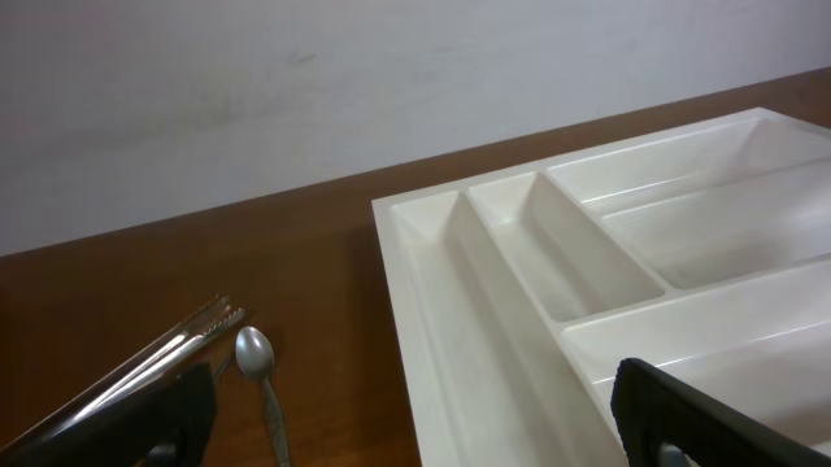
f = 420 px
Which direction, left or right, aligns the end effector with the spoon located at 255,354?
left
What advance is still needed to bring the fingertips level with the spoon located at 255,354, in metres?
0.177 m
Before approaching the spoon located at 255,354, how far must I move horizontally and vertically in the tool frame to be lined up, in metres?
left 0.123 m and down 0.152 m
